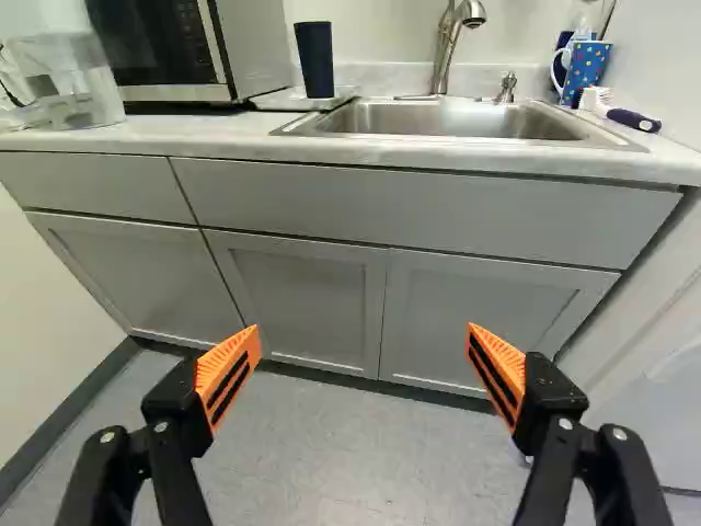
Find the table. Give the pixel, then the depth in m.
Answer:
(197,134), 0.493 m

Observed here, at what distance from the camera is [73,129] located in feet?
1.947

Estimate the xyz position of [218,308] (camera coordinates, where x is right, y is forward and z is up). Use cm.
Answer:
(-45.3, 83.0, -10.9)

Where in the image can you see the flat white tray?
(287, 100)

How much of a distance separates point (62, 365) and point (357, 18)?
1.471 meters

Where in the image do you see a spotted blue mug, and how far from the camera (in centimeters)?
(588, 68), 63.2 centimeters

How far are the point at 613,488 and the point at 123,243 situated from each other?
984mm

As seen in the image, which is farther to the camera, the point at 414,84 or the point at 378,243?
the point at 414,84

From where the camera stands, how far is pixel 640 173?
381 mm

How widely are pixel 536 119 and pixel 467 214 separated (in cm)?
44.4

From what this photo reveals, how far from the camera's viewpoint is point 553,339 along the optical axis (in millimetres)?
638

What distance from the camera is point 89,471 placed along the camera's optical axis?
0.088 m

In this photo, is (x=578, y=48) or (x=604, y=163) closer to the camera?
(x=604, y=163)

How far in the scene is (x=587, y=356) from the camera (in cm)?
58.3

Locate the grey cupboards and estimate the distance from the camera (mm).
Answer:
[301,301], 739 mm

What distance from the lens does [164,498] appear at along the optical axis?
82 millimetres

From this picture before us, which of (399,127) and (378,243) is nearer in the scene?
(378,243)

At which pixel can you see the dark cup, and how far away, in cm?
(314,60), 61.8 cm

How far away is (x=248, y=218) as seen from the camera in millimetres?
573

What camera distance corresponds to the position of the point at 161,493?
8.3 cm

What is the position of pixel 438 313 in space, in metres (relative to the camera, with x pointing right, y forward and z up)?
(0.194, 0.659, -0.100)

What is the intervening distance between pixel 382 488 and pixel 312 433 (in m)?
0.258

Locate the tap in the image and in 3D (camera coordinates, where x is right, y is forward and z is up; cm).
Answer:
[445,49], at (22.1, 68.5, 59.4)
